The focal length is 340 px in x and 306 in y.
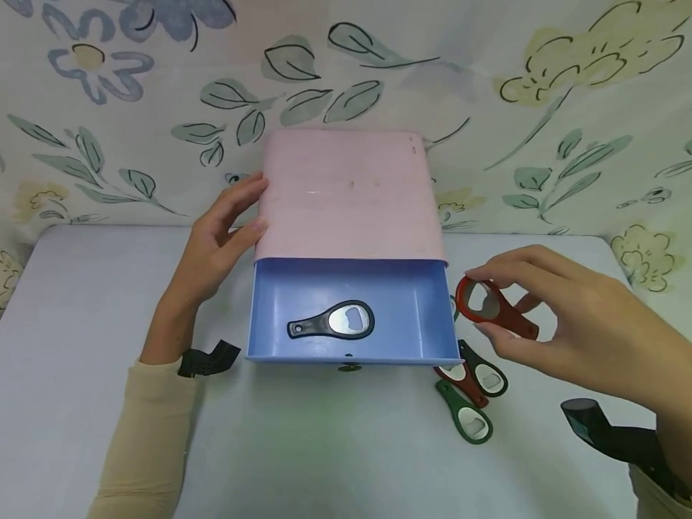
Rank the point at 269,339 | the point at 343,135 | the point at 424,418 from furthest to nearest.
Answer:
the point at 424,418 → the point at 343,135 → the point at 269,339

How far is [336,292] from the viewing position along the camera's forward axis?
14.70 inches

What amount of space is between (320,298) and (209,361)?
0.473 feet

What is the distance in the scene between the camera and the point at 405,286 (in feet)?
1.263

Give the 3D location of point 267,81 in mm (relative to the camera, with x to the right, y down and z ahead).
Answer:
(-79, -200, 335)

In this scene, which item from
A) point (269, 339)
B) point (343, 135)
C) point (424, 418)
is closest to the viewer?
point (269, 339)

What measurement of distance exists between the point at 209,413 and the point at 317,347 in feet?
0.727

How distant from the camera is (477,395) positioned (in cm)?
49.4

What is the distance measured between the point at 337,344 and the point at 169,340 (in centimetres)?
17.4

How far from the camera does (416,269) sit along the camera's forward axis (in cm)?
38.6

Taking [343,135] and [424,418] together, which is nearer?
[343,135]

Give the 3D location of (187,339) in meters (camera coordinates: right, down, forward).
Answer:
(-0.176, 0.099, 0.358)

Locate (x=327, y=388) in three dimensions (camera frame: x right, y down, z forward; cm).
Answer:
(-2.7, 20.0, 47.1)

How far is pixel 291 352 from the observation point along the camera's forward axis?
0.329m

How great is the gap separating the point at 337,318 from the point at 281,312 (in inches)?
2.41

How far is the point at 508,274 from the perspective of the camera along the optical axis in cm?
27.3

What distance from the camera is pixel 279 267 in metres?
0.365

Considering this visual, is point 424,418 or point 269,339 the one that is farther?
point 424,418

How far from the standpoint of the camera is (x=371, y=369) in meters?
0.490

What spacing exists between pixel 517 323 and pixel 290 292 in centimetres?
21.8

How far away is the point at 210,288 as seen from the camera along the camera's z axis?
0.329m

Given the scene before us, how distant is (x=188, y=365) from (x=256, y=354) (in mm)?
88
